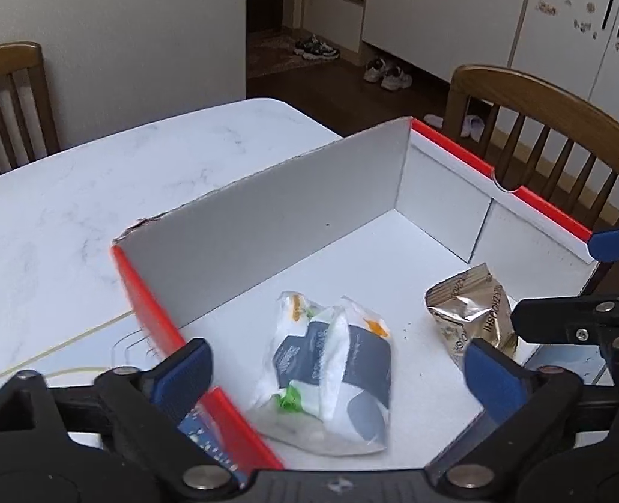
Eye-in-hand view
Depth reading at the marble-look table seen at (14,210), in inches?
around 16.9 inches
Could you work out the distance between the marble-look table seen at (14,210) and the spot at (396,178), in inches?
around 16.6 inches
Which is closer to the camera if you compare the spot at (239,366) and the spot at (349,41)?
the spot at (239,366)
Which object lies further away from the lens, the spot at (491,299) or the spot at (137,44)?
the spot at (137,44)
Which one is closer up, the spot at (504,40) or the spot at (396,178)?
the spot at (396,178)
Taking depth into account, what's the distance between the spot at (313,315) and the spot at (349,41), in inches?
around 104.1 inches
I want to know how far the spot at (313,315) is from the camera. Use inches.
around 12.0 inches
